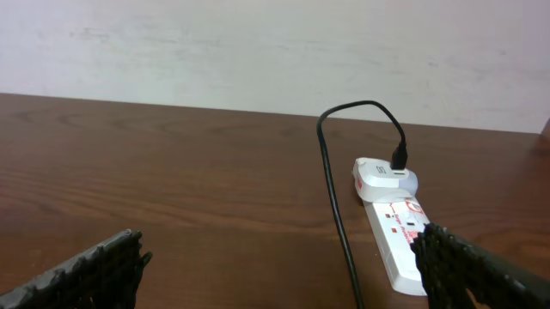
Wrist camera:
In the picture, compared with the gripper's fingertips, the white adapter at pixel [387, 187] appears higher.
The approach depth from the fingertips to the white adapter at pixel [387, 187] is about 0.211 m.
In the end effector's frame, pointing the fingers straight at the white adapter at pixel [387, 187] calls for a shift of 0.134 m to the right and 0.102 m down.
